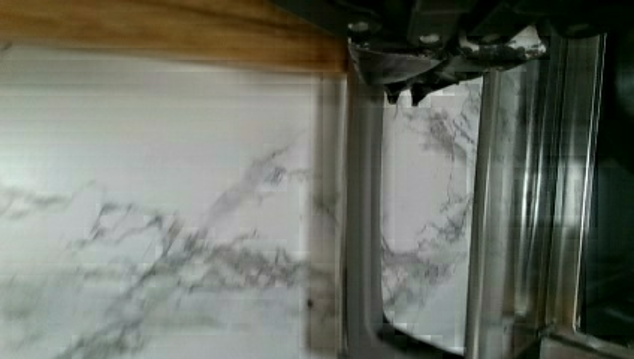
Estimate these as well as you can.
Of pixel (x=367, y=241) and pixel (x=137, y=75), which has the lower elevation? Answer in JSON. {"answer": "pixel (x=137, y=75)"}
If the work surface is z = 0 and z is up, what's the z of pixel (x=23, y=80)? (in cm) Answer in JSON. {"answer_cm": 0.0}
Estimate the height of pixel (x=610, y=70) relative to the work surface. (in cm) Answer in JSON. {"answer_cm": 5.7}
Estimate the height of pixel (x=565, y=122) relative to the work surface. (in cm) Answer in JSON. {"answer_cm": 3.6}
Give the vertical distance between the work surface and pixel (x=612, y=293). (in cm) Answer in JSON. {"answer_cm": 3.7}
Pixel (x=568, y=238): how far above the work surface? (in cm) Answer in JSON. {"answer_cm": 4.1}
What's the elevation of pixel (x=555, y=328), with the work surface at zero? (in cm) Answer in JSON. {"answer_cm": 4.1}
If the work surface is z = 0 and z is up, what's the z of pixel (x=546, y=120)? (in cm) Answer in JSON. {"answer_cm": 2.6}
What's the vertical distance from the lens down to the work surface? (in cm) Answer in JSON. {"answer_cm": 18.1}
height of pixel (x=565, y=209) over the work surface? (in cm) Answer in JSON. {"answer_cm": 3.8}
